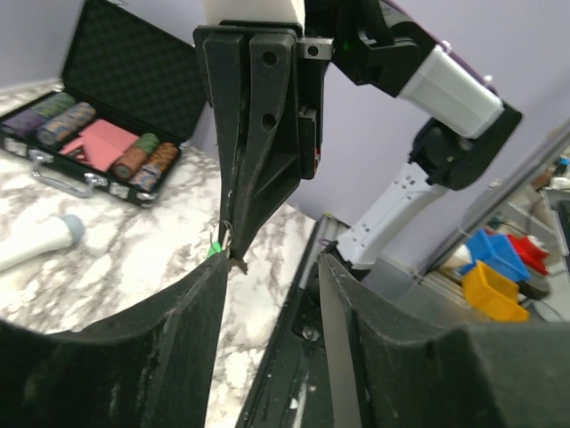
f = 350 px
Query: How far is point (218,407) from me, looking through this camera in meters? Round it. Tell me briefly.
Result: Roughly 0.47 meters.
Query: How far is point (492,72) from me, looking through this camera in meters? Round it. Tell me briefly.
Result: Roughly 0.68 meters.
Query: How far is point (518,165) from me, looking through this camera in meters? Round it. Tell me briefly.
Result: Roughly 0.74 meters.
